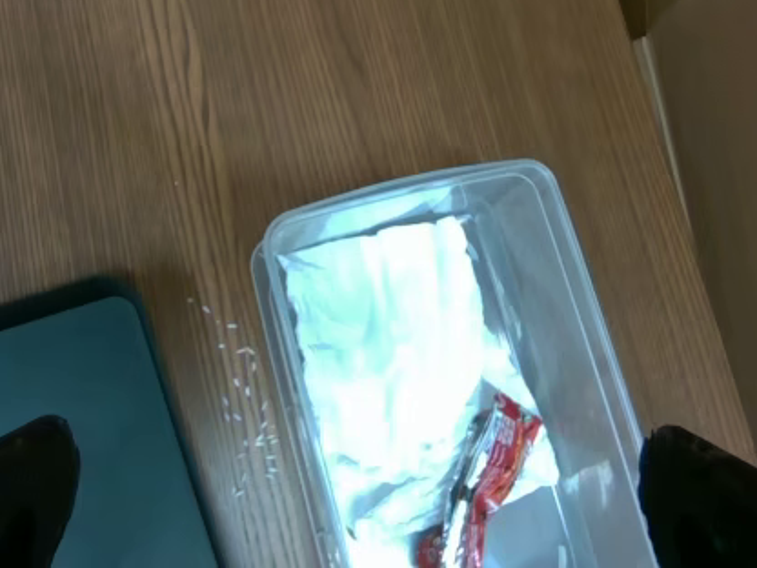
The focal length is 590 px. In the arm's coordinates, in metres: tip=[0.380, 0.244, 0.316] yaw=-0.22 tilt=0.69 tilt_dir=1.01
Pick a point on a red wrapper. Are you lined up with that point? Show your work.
Red wrapper: pixel (495, 457)
Where the gripper would land if lowered vertically: (235, 378)
Offset right in the image: about 0.158 m
Offset up in the image: about -0.048 m
Image right, in the arm's axes = (cos(yaw), sin(yaw)) = (cos(-0.22), sin(-0.22)) = (0.976, -0.218)
Image up, in the arm's axes = (-sin(yaw), cos(yaw)) = (0.218, 0.976)
Move = offset right * image right + offset up * image up = 0.158 * (0.976, -0.218) + (-0.048) * (0.218, 0.976) = (0.144, -0.081) m
Goal = tip + move = (0.380, 0.244) + (0.144, -0.081) = (0.524, 0.163) m
Length of the move = sqrt(0.144^2 + (-0.081)^2) = 0.165 m
Lined up (within 0.02 m)? 0.165 >= 0.02, so no
